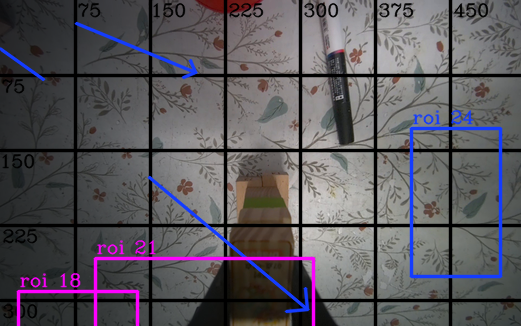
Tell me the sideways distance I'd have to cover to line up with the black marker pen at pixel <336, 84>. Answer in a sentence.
Centering the tool tip on the black marker pen at pixel <336, 84> calls for a sideways translation of 7.4 centimetres right.
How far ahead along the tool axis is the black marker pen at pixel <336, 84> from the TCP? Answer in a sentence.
Moving straight along its axis, the tool tip reaches the level of the black marker pen at pixel <336, 84> after 12.4 centimetres.
